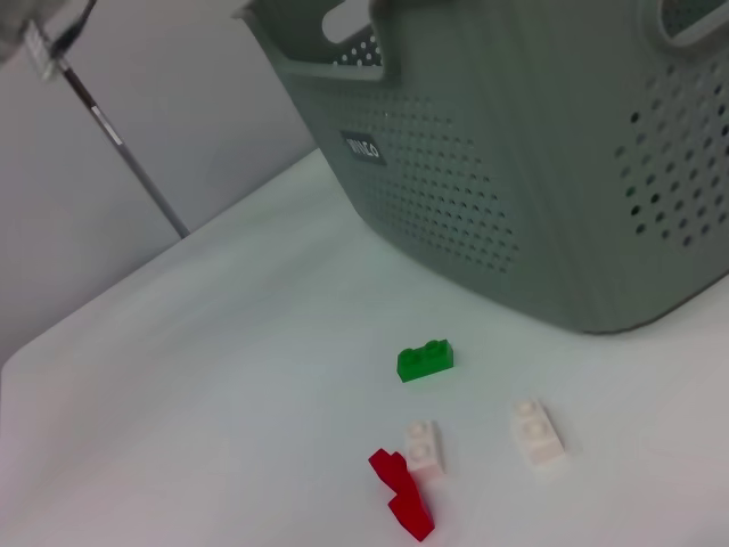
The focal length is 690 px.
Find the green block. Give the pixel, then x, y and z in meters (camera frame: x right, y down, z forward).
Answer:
(424, 360), at (0.030, 0.048, 0.393)

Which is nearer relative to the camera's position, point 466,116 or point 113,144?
point 466,116

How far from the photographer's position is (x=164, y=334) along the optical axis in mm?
611

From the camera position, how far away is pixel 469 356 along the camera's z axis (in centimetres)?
39.2

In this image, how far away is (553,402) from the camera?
0.335 meters

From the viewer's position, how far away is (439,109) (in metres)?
0.318

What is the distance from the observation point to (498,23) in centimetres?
25.8

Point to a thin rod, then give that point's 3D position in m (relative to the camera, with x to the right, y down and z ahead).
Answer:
(115, 137), at (-0.279, -0.151, 0.756)

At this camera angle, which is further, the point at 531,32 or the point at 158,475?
the point at 158,475

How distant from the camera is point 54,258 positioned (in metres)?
0.770

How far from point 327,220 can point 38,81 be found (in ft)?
1.106

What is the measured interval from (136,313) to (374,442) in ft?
1.282

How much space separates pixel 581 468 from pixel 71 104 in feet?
2.114

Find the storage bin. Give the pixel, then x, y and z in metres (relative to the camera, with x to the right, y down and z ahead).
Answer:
(547, 171), at (0.074, -0.044, 0.293)

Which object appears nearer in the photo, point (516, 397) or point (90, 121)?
point (516, 397)

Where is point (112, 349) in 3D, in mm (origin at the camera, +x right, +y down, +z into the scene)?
(-239, 67, 639)

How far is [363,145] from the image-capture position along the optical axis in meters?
0.433

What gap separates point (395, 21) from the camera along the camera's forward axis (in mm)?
295

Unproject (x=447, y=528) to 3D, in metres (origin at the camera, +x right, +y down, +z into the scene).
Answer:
(0.033, 0.111, 0.306)

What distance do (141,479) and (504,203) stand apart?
0.966 ft
